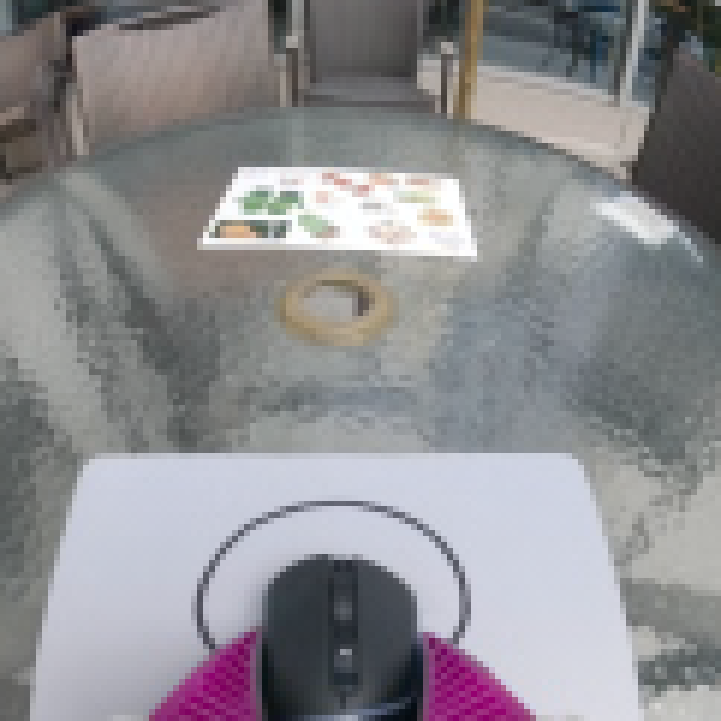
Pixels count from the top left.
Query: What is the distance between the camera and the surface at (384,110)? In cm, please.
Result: 65.1
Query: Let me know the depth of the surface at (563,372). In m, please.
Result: 0.310
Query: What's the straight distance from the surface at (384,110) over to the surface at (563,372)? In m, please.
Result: 0.496
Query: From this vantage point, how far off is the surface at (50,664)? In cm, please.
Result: 16.7
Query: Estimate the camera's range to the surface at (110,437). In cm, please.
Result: 25.9
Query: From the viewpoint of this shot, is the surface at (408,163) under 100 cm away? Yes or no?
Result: yes
